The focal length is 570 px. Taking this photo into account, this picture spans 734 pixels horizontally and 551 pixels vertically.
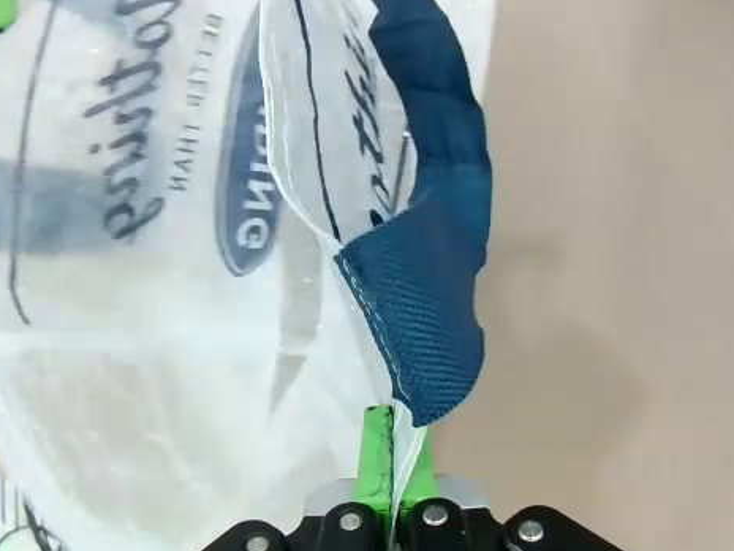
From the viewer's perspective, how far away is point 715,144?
319mm

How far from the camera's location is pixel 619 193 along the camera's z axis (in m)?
0.334

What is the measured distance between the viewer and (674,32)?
32.7 cm

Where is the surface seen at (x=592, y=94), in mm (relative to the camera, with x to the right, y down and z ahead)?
(146, -118, 341)

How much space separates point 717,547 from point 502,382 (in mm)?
193

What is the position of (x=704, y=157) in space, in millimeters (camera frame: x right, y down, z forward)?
(217, -78, 321)

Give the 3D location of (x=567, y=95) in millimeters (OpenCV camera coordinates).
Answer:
(129, -117, 345)

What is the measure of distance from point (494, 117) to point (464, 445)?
0.210m

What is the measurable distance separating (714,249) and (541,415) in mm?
153

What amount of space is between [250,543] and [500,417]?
27.5 centimetres

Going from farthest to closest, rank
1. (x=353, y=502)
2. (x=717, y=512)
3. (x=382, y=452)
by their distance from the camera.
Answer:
(x=717, y=512) → (x=382, y=452) → (x=353, y=502)

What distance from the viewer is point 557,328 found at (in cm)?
34.0

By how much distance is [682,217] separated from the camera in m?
0.323

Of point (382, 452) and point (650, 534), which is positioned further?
point (650, 534)

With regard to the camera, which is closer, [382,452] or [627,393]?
[382,452]

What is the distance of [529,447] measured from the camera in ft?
1.116

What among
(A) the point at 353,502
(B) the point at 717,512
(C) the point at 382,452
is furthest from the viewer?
(B) the point at 717,512

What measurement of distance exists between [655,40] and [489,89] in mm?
122

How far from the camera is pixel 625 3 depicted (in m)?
0.336

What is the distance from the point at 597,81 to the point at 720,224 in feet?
0.394

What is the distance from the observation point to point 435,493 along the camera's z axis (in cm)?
11.4

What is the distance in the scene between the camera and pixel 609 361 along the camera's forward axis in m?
0.331

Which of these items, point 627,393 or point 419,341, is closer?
point 419,341
